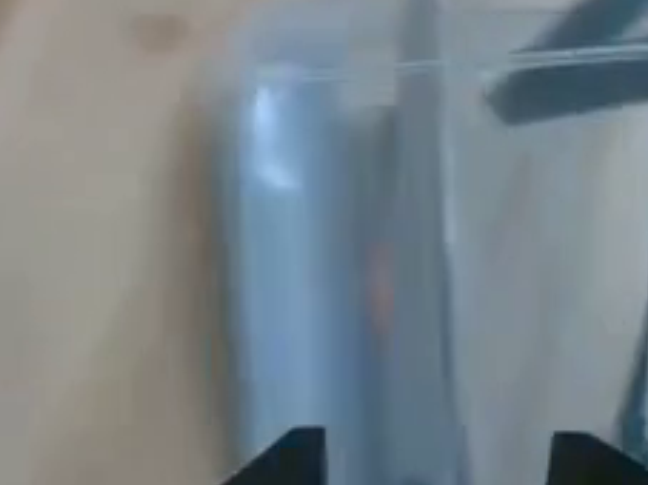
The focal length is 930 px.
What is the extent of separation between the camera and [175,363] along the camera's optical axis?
229 mm

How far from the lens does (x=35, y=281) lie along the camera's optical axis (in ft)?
0.657

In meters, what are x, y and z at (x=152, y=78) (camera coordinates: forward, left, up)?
(0.223, 0.040, 0.038)

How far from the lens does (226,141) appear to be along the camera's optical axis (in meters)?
0.233

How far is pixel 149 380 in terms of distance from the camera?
0.730 ft

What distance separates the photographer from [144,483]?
0.222 m

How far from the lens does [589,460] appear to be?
94mm

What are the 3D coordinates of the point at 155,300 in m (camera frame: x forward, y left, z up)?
(0.224, 0.040, -0.014)

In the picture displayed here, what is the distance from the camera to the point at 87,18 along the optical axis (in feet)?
0.686

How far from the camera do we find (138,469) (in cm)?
22.1

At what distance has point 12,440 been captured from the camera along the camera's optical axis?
19.6 cm
